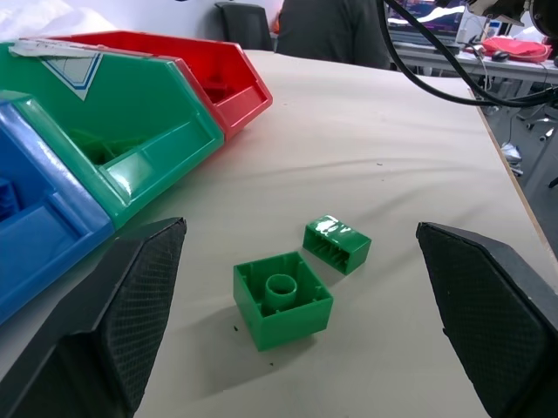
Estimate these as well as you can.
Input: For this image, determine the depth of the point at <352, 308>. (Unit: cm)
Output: 16.5 centimetres
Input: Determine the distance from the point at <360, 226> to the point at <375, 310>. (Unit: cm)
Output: 7.0 centimetres
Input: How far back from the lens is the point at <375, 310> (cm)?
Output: 16.5 centimetres
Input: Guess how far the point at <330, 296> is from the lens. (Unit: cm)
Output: 13.6 centimetres
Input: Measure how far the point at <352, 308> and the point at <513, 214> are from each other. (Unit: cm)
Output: 17.0 centimetres
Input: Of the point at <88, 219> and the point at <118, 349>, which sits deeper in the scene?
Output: The point at <88, 219>
